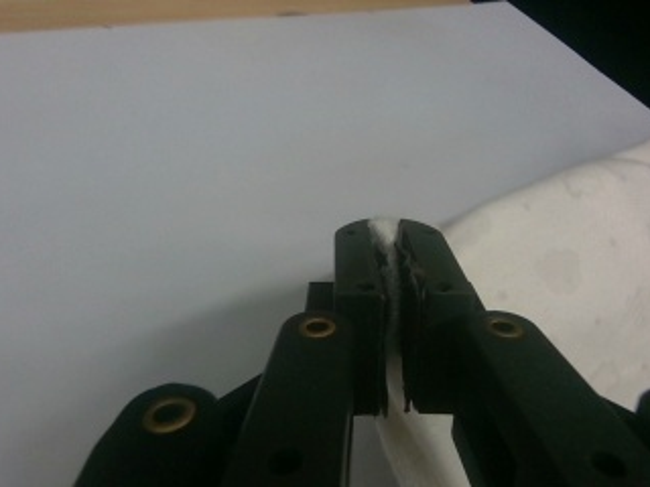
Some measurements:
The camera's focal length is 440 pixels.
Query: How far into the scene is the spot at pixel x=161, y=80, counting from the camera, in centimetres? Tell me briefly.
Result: That's 23.0 cm.
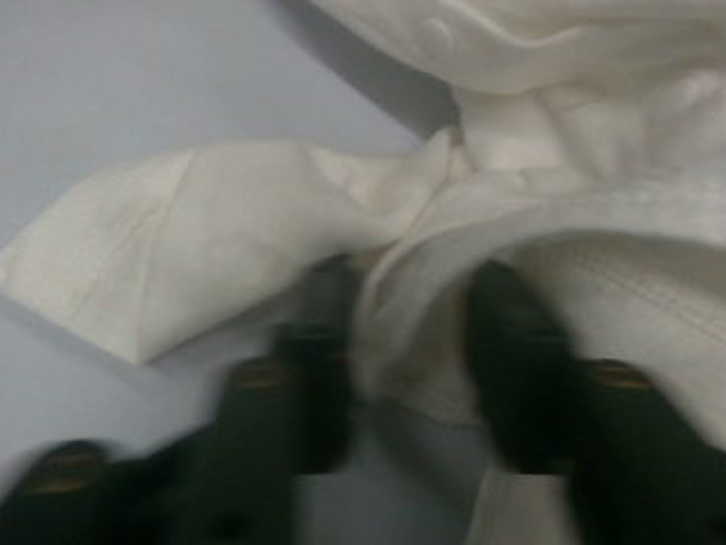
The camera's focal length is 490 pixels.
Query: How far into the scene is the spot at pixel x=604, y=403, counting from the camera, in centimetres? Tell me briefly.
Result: That's 6.5 cm.
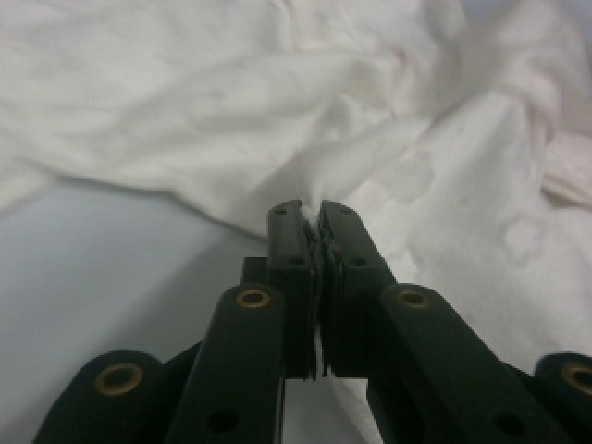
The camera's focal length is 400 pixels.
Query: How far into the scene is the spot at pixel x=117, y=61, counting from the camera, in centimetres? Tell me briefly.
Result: That's 15.7 cm.
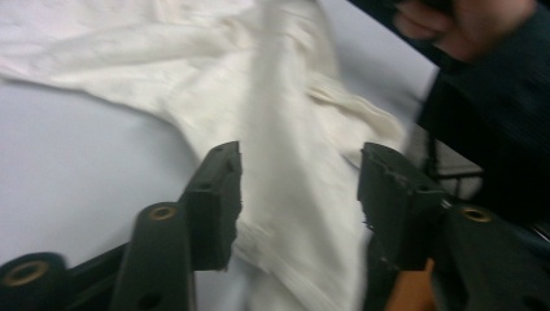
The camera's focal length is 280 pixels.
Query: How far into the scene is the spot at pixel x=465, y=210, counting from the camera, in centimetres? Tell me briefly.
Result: That's 6.8 cm.
